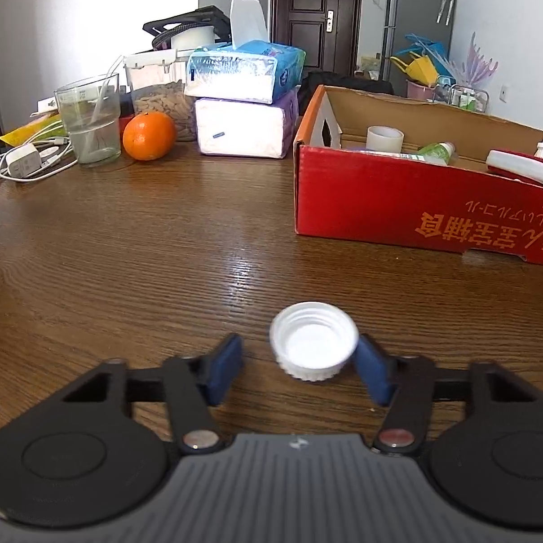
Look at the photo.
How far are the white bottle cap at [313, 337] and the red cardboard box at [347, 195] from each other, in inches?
Just about 4.1 inches.
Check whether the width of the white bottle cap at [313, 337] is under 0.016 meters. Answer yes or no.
no
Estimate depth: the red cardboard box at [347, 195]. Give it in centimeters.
Estimated at 21.8 centimeters.
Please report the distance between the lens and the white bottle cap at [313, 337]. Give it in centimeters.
The depth is 15.5 centimeters.
